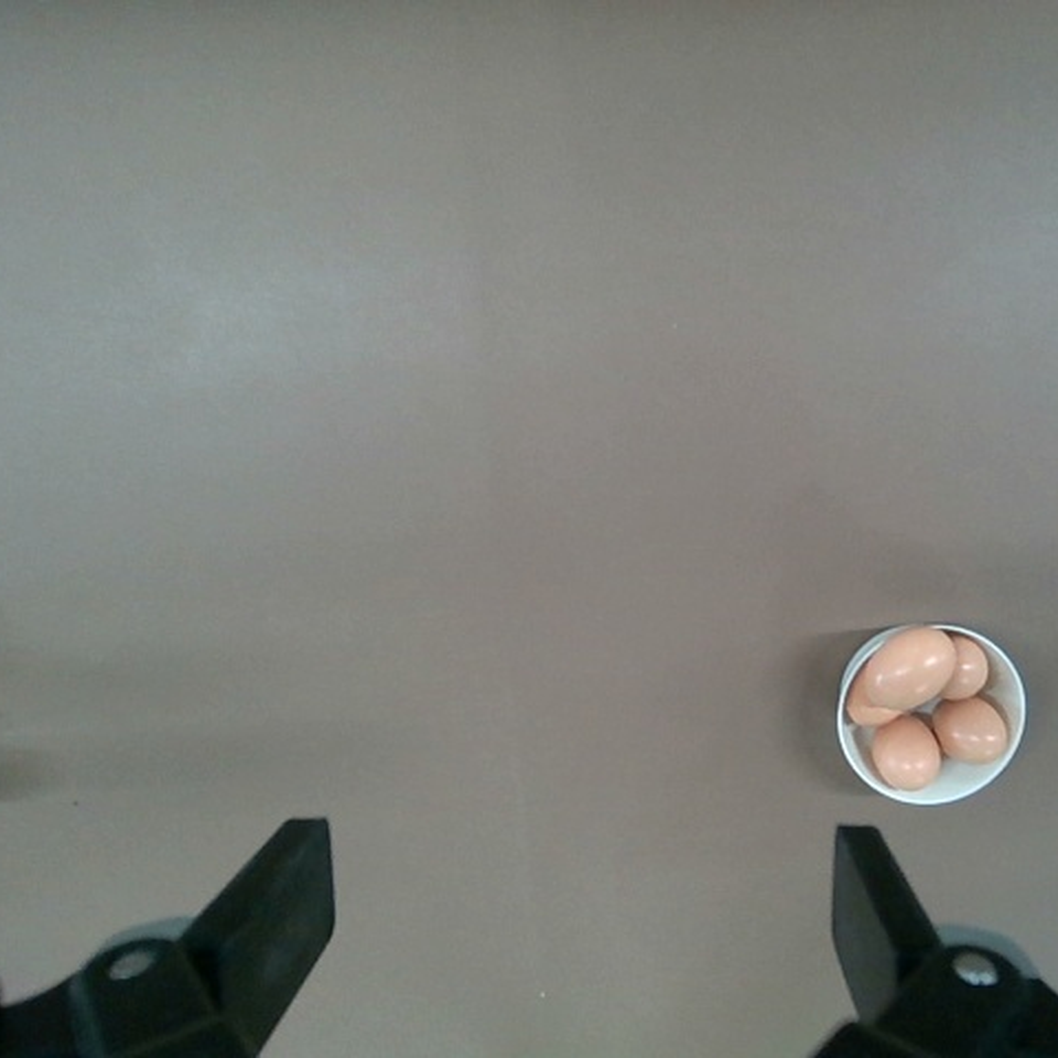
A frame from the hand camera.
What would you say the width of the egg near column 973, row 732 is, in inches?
1.7
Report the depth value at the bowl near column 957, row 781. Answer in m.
0.550
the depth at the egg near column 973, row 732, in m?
0.535
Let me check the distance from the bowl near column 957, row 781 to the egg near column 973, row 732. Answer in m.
0.038
